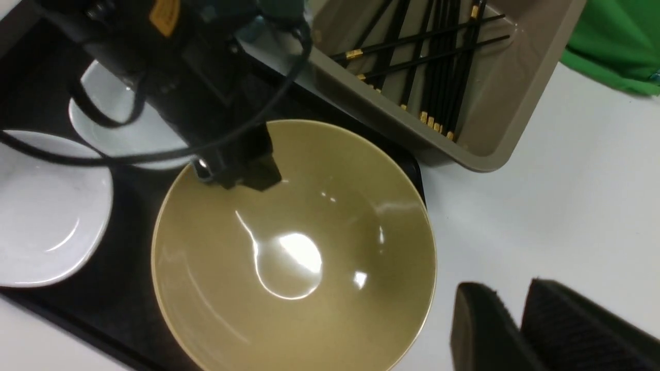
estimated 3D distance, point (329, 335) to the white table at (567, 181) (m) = 0.332
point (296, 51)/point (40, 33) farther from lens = point (296, 51)
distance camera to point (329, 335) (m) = 0.407
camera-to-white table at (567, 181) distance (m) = 0.540
